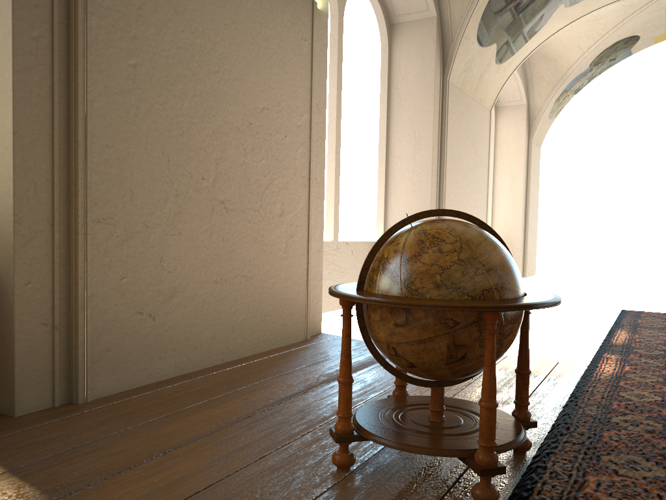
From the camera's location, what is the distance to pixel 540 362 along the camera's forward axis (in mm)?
5960

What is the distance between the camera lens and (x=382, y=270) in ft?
9.98

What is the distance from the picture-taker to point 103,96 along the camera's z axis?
4.29 metres

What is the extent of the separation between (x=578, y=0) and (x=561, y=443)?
39.3 feet

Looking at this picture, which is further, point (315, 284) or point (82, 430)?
point (315, 284)

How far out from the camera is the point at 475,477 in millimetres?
3096

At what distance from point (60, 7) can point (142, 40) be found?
2.18ft

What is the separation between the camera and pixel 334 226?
940 cm

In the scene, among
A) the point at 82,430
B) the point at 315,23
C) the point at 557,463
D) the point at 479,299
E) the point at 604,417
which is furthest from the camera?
the point at 315,23

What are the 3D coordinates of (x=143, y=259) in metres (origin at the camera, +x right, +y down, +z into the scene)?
(-1.54, -0.02, 4.69)

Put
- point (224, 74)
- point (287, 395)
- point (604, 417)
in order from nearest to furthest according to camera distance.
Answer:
point (604, 417) < point (287, 395) < point (224, 74)

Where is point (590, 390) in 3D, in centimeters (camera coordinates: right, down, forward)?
(215, 107, 481)

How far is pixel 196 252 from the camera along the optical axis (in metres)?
5.23

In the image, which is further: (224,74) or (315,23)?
(315,23)

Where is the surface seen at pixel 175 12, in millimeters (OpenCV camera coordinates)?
(-1332, -2100, 4871)

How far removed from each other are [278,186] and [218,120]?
1.13 m

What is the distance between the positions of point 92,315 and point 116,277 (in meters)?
0.35

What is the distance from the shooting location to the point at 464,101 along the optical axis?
11795mm

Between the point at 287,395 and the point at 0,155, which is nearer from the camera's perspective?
the point at 0,155

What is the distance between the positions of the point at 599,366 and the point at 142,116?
4828 millimetres

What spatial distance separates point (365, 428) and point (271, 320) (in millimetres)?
3267

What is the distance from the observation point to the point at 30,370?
3989 millimetres

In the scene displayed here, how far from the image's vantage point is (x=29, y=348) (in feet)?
13.0
